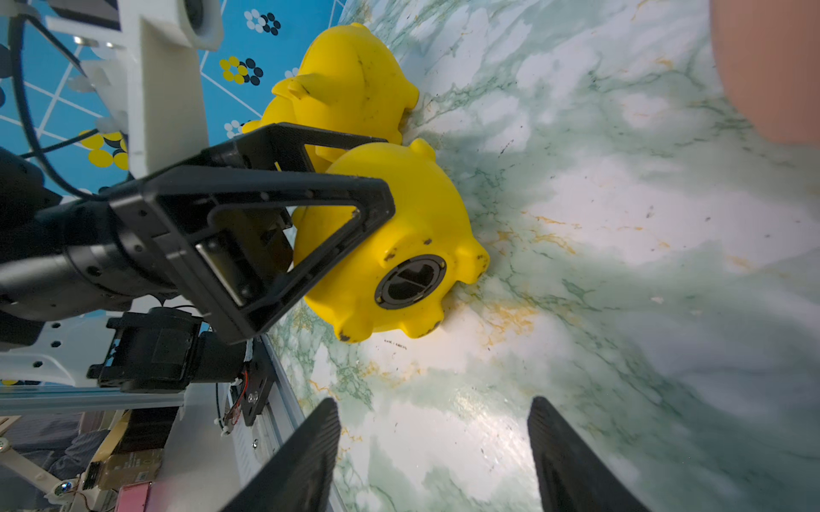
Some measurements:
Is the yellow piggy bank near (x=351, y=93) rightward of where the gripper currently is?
no
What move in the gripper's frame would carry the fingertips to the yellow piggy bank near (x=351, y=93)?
2.6 inches left, 3.6 inches up, 8.6 inches forward
